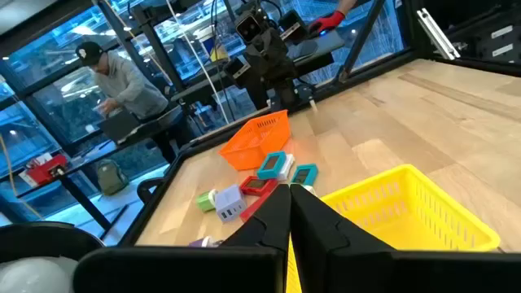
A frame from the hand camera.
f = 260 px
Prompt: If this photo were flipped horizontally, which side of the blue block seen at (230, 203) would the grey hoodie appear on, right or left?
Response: right

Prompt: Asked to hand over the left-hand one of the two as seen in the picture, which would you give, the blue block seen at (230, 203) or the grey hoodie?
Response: the grey hoodie

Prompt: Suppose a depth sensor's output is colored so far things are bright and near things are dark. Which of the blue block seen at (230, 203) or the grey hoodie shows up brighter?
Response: the grey hoodie

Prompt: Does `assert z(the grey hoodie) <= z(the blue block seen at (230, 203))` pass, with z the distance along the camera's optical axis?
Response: no

